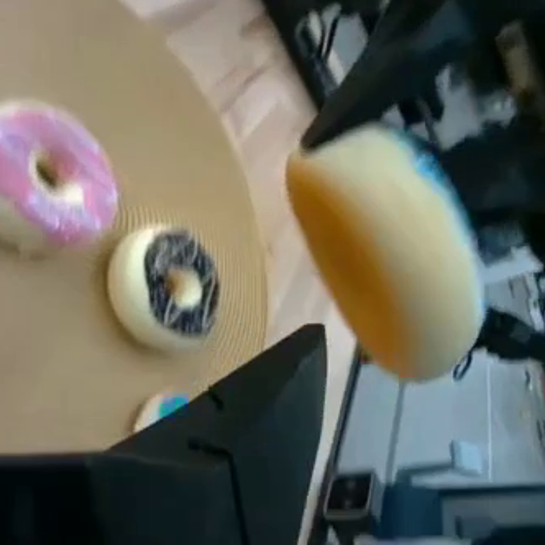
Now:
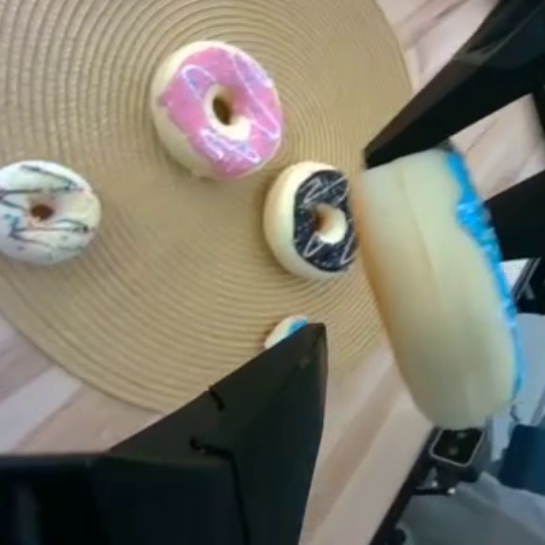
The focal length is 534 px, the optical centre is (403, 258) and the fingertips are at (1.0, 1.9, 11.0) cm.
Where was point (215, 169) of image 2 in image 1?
[50, 239]
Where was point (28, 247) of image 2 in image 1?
out of view
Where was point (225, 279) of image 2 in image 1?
[72, 366]
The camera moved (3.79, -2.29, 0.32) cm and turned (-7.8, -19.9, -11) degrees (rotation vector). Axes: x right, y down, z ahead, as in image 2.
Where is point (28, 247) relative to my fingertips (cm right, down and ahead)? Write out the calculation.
Match in image 1: out of view, so can't triangulate
Estimated depth ≈ 24.1 cm
Right of the camera ≈ -17.1 cm
Down from the camera ≈ -0.5 cm
Offset = (right, down, depth) - fingertips = (-17.1, -0.5, 24.1) - (1.0, 1.9, 11.0) = (-18.1, -2.4, 13.1) cm
Would closing now pinch that exact spot? no
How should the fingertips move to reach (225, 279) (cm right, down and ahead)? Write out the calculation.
Match in image 1: (72, 366)
Lens distortion: small
Corrected for the turn = (72, 366) rotated by (7.8, 19.9, 11) degrees = (286, 243)
Shift in x = 286 - 225 = 61 px
Pixels from centre = 286 - 403 = -117 px
Depth = (focal length × move right - pixels from centre × move ahead) / shift = (534 × 3.79 - (-117) × 0.32) / 61 = (2023.86 - (-37.44)) / 61 = 2061.3 / 61 = 33.8 cm
Right of the camera = (x - centre x) × depth / focal length = (225 - 403) × 33.8 / 534 = -11.3 cm
Down from the camera = (y - centre y) × depth / focal length = (279 - 258) × 33.8 / 534 = 1.3 cm
Offset = (right, down, depth) - fingertips = (-11.3, 1.3, 33.8) - (1.0, 1.9, 11.0) = (-12.3, -0.6, 22.8) cm
Would closing now pinch that exact spot? no
